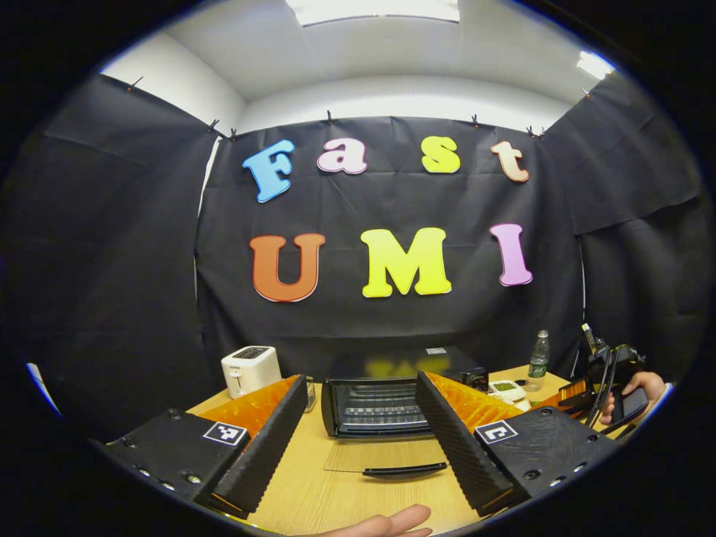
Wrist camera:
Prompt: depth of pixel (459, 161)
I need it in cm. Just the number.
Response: 97.3

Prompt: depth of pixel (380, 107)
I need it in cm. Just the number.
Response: 105.1

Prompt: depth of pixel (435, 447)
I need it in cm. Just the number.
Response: 34.9

